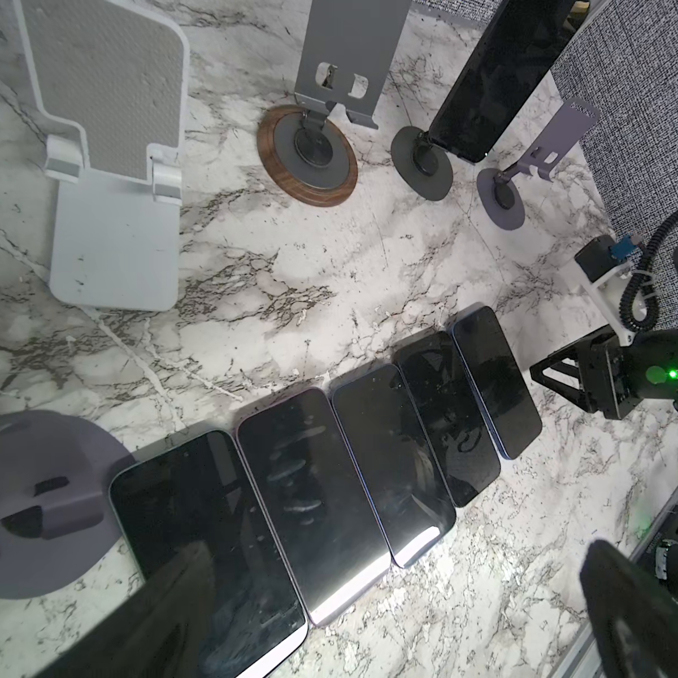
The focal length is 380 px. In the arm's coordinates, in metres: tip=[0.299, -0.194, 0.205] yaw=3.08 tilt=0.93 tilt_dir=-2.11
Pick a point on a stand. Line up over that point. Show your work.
Stand: at (421, 164)
Going straight down, the gripper lands at: (239, 516)
Error right in the picture ≈ 0.152 m
Error up in the picture ≈ 0.334 m
Picture right, in the arm's axes = (cos(yaw), sin(yaw)) = (cos(3.08), sin(3.08)) = (-0.998, 0.062)
Picture up, in the arm's axes = (-sin(yaw), cos(yaw)) = (-0.062, -0.998)
Move = error right × picture right + error up × picture up = 0.152 × (-0.998, 0.062) + 0.334 × (-0.062, -0.998) = (-0.172, -0.324) m
Goal = tip + move = (0.299, -0.194) + (-0.172, -0.324) = (0.127, -0.518) m
Distance to move = √((-0.172)² + (-0.324)²) = 0.367 m
Already lined up (within 0.02 m)? 0.367 ≥ 0.02, so no
